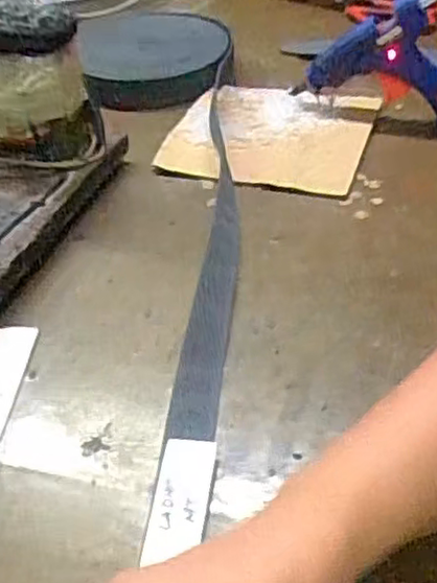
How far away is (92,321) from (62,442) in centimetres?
10.0

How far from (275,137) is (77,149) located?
16.9 centimetres

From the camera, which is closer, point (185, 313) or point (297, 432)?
point (297, 432)

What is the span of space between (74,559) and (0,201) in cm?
27.9

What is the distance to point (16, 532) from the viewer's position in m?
0.32

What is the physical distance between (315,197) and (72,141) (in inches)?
7.29

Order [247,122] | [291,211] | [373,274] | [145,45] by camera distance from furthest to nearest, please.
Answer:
[145,45]
[247,122]
[291,211]
[373,274]

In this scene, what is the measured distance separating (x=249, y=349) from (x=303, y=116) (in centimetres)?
28.5

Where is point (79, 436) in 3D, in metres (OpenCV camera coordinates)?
(-0.073, 0.076, 0.357)

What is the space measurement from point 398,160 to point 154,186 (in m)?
0.20

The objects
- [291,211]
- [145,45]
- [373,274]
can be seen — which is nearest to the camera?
[373,274]

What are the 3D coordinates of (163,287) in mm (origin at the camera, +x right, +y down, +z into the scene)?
(-36, -2, 450)

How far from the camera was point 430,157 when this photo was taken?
567 millimetres

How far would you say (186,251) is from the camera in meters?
0.48

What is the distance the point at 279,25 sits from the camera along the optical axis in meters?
0.89

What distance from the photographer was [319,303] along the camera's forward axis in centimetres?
43.2

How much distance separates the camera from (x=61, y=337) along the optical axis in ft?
1.38

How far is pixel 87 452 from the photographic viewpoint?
1.148ft

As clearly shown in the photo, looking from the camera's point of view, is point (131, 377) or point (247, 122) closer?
point (131, 377)

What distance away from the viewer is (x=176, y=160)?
569 mm

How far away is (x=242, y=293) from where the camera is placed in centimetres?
43.3

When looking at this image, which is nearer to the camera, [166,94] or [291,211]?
[291,211]

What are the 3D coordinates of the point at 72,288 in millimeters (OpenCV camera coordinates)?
(-95, -1, 453)
